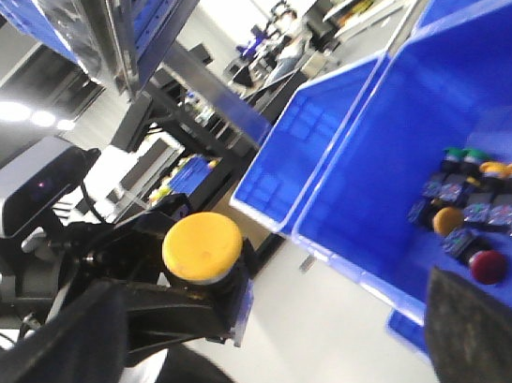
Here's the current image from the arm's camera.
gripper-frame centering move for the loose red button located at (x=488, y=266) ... right by 22.5 centimetres, down by 17.9 centimetres
